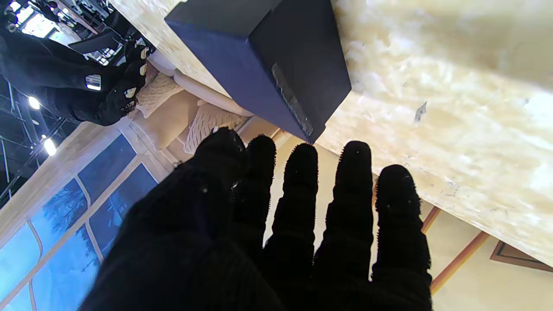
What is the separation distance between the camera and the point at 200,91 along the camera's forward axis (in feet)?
2.567

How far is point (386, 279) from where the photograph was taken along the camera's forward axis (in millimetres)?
101

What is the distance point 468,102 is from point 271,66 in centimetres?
14.7

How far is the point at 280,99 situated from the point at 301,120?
0.033m

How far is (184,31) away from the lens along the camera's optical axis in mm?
205

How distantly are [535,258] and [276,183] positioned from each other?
41.4cm

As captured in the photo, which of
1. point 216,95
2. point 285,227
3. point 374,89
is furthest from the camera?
point 216,95

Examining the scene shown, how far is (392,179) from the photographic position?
121 millimetres

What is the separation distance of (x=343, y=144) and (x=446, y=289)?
0.268m

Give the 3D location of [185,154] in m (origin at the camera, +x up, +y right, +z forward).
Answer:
(0.013, -0.245, 0.654)

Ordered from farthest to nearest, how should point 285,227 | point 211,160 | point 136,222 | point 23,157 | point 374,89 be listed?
point 23,157 → point 374,89 → point 285,227 → point 211,160 → point 136,222

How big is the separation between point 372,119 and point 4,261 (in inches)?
47.90

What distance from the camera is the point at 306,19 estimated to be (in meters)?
0.170

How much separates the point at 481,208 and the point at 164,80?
1055mm

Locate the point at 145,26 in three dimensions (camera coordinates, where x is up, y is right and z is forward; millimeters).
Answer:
(372, -361, 656)

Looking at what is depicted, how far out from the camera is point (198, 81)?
82.3 cm

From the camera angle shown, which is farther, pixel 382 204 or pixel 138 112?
pixel 138 112

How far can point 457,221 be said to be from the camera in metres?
0.381

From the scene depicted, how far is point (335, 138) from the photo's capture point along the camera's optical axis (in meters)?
0.418

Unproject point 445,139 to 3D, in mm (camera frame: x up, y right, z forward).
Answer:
(19, 165, 226)

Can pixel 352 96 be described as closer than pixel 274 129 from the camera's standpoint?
Yes

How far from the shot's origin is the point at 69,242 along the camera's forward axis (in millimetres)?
682

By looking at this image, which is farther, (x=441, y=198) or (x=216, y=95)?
(x=216, y=95)
